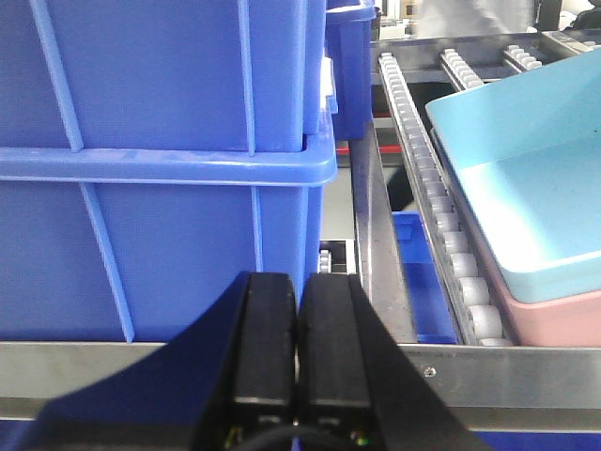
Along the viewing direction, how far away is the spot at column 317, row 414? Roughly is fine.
74 mm
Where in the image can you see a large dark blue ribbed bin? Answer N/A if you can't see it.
column 160, row 169
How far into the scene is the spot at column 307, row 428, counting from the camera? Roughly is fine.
75 mm
